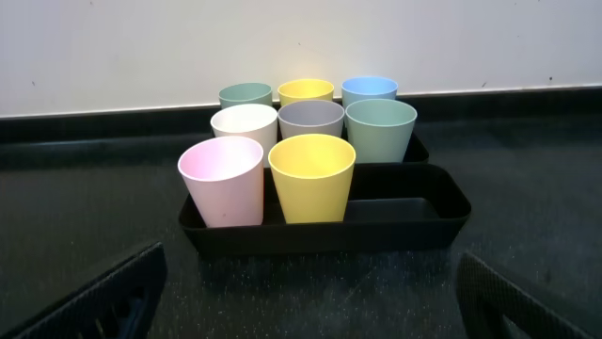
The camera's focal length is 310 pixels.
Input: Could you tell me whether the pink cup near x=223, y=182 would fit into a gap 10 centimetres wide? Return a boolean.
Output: true
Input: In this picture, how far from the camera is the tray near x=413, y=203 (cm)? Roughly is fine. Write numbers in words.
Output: thirty-four centimetres
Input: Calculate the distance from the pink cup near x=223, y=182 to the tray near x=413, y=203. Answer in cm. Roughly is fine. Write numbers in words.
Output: twenty-one centimetres
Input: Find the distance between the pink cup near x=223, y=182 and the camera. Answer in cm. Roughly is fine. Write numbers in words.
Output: twenty-five centimetres
